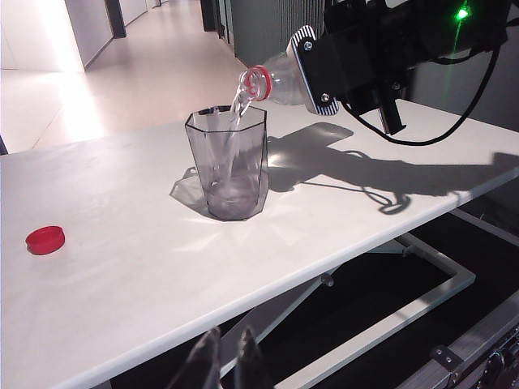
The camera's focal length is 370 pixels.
Operator: Looking at this frame, how far are the fingertips from the bottle? In m, please. Round it. Just the number.
Robot: 0.30
